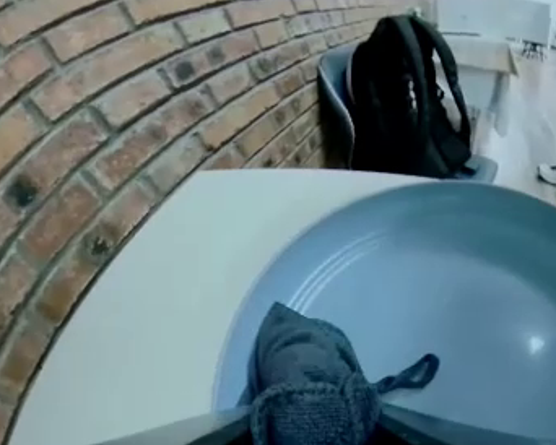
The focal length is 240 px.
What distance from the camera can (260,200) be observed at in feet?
0.910

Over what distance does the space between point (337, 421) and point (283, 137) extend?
1.958 feet

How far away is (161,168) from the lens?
14.93 inches

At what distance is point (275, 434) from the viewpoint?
0.060 meters

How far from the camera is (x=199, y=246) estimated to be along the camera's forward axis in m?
0.261

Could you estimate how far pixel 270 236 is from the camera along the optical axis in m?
0.227

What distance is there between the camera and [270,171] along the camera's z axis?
0.320 metres

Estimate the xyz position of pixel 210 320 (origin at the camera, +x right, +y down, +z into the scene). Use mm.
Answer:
(-55, 75, 182)

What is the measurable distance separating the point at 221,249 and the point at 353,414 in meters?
0.200

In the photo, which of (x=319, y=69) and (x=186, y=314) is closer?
(x=186, y=314)

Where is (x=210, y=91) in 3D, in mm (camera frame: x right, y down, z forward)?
(-118, -230, 429)

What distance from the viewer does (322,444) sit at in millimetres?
55

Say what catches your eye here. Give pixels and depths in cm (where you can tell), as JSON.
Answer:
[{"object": "cloth", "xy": [308, 403], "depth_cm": 6.4}, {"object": "plate", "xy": [516, 312]}]

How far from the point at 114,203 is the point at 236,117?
0.269m

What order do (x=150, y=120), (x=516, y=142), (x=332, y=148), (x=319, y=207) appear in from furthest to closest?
(x=516, y=142) → (x=332, y=148) → (x=150, y=120) → (x=319, y=207)

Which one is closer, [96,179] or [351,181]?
[351,181]

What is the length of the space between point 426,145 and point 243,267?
25.15 inches

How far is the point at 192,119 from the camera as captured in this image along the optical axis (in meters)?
0.410
